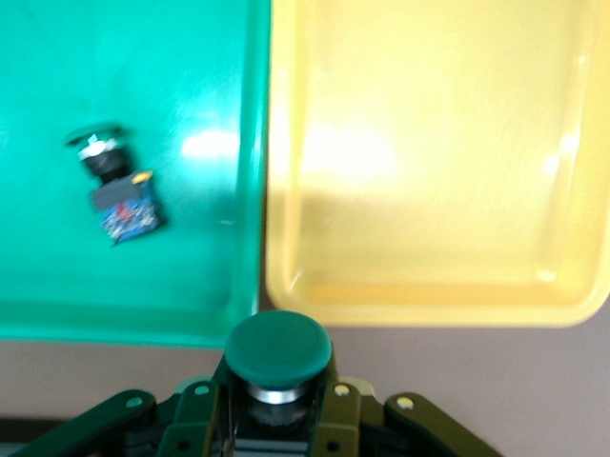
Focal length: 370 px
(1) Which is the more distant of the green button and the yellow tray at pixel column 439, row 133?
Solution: The yellow tray.
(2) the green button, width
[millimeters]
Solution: 37 mm.
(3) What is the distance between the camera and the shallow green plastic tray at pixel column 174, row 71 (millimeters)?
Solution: 263 mm.
